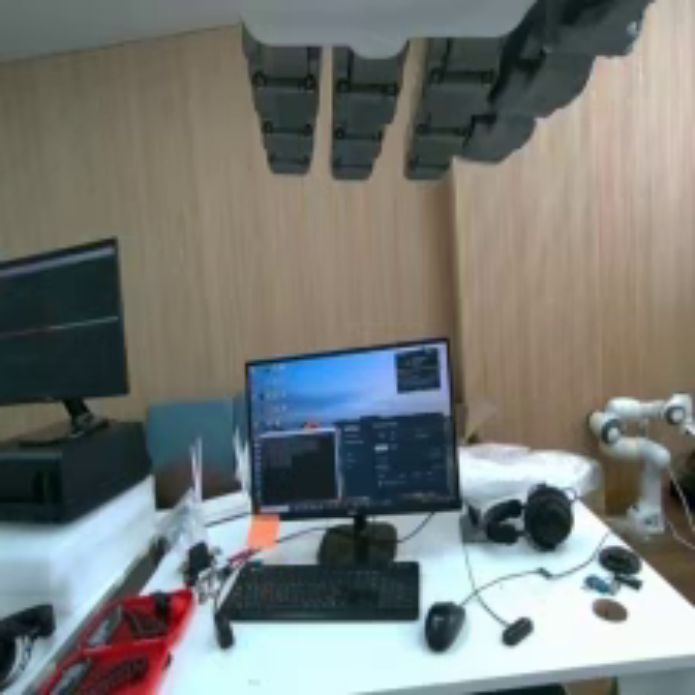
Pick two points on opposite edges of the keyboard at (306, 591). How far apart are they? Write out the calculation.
Physical span: about 43.3 cm
Edge pixels: (231, 591), (417, 591)
Span in pixels = 417 - 231 = 186 px
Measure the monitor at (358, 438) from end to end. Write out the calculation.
Physical span: about 53.7 cm
Edge pixels: (251, 447), (456, 431)
Span in pixels = sqrt((456 - 251)^2 + (447 - 431)^2) = 206 px
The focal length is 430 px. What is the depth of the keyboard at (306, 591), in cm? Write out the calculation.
Distance = focal length * physical span / span in pixels = 430 * 43.3 / 186 = 100.1 cm
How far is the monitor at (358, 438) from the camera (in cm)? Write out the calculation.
Distance = focal length * physical span / span in pixels = 430 * 53.7 / 206 = 112.1 cm
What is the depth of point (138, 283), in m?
2.820
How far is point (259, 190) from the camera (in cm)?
276.7
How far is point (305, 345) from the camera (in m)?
2.812
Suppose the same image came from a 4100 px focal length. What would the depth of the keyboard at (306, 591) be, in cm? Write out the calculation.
Distance = focal length * physical span / span in pixels = 4100 * 43.3 / 186 = 954.5 cm
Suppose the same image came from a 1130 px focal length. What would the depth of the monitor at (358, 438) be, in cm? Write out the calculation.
Distance = focal length * physical span / span in pixels = 1130 * 53.7 / 206 = 294.6 cm
